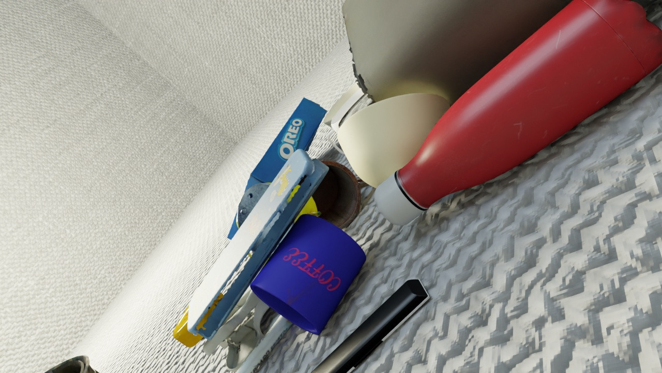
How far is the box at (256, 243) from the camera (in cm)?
46.3
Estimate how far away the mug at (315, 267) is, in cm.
47.1
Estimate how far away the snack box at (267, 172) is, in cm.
88.2
